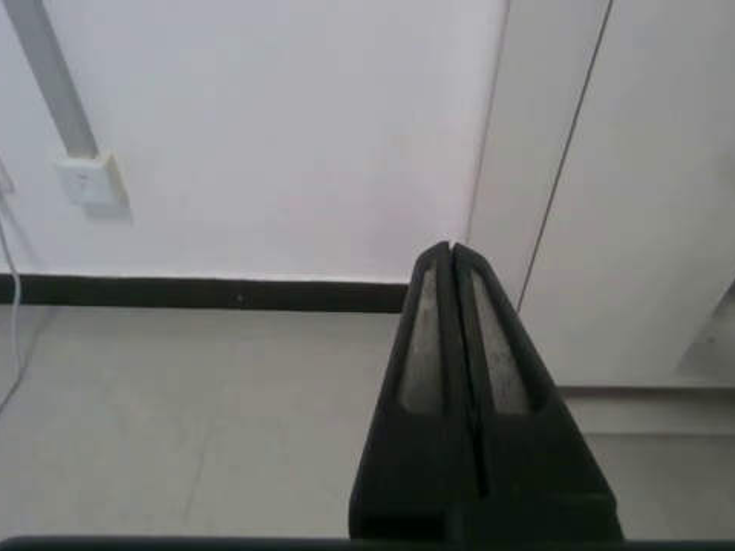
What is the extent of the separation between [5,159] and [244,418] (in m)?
0.410

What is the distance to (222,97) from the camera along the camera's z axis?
0.569m

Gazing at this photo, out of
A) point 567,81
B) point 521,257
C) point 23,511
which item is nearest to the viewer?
point 567,81

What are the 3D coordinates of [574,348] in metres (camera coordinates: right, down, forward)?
(0.219, 0.076, 0.509)

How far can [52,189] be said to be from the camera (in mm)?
637

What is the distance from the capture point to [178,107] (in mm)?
577

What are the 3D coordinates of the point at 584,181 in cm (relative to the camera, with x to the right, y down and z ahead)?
(16.8, -7.3, 37.6)

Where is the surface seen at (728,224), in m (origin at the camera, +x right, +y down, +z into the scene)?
(0.312, -0.045, 0.406)

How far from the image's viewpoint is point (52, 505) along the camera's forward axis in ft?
1.850

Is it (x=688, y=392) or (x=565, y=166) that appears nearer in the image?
(x=565, y=166)

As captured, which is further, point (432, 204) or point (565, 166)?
point (432, 204)

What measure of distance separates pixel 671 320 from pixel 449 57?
0.362m

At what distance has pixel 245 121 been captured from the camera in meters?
0.585

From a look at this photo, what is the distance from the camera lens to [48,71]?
0.543 metres

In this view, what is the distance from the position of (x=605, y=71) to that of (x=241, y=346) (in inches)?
21.99

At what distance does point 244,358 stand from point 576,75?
538mm

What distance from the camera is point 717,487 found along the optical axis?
0.592 m

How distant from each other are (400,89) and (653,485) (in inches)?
22.45

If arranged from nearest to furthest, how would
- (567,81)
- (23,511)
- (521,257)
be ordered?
(567,81)
(521,257)
(23,511)

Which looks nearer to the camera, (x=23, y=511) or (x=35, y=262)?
(x=23, y=511)

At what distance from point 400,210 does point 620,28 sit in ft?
1.226

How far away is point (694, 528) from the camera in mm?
553

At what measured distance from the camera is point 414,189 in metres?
0.633
